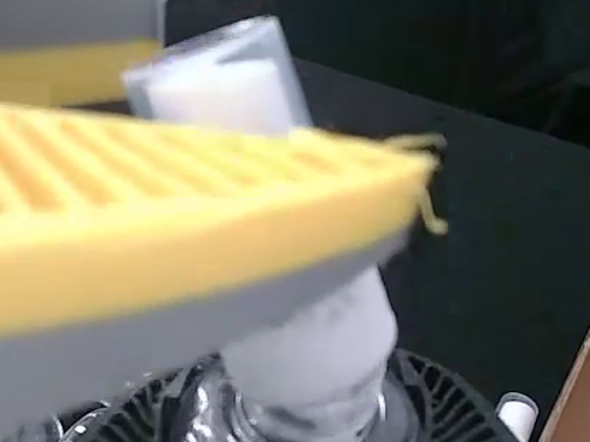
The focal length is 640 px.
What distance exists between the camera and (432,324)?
31.7cm

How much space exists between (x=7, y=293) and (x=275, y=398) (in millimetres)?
55

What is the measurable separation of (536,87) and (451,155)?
43.6cm

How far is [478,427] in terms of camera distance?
10.0cm

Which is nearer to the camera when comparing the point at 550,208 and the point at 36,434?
the point at 36,434

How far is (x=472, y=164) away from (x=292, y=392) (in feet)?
1.120

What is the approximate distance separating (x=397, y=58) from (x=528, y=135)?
0.376 m

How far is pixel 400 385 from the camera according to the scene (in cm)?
10.9

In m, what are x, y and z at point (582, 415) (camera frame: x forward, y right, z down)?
(0.283, 0.128, 0.087)

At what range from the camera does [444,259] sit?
1.143ft

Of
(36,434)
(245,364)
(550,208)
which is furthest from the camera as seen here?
(550,208)

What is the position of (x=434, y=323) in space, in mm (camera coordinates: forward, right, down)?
(318, 69, 51)

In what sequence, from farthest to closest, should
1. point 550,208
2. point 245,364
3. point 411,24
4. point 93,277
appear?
point 411,24 → point 550,208 → point 245,364 → point 93,277

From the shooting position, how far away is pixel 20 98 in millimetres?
98

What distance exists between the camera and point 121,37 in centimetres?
9.8

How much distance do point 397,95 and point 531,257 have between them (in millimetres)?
164

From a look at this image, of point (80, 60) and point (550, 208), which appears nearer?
point (80, 60)

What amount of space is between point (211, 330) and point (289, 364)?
36 mm

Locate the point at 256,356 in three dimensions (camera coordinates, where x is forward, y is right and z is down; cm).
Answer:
(8.6, -0.5, 1.8)

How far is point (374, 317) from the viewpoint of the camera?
0.091 m

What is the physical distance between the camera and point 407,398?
4.23 inches

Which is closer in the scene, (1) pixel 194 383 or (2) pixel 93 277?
(2) pixel 93 277

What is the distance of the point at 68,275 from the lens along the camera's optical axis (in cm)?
4.3
